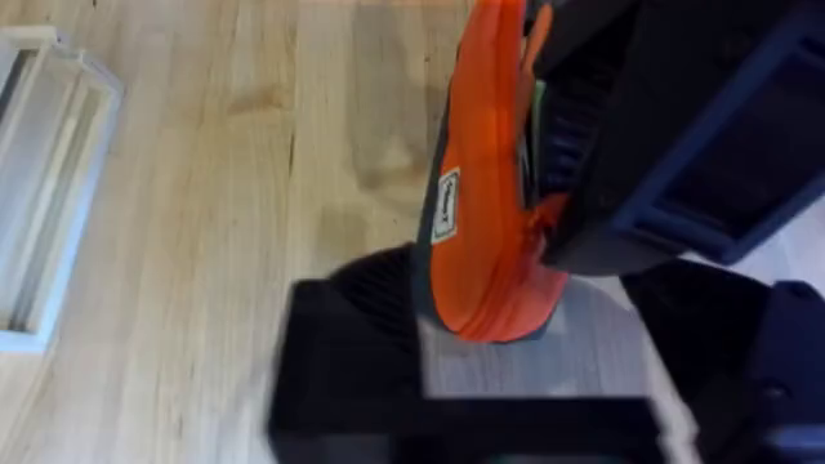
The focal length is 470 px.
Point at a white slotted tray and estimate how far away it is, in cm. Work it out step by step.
Location: (47, 193)
Opposite edges: (61, 44), (61, 306)
Size in pixels = 306 - 44 = 262 px
True size ≈ 16.1 cm
Distance = focal length * true size / size in pixels = 470 * 16.1 / 262 = 28.9 cm
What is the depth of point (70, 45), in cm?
28.9
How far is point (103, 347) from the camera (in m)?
0.284
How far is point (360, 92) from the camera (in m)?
0.328
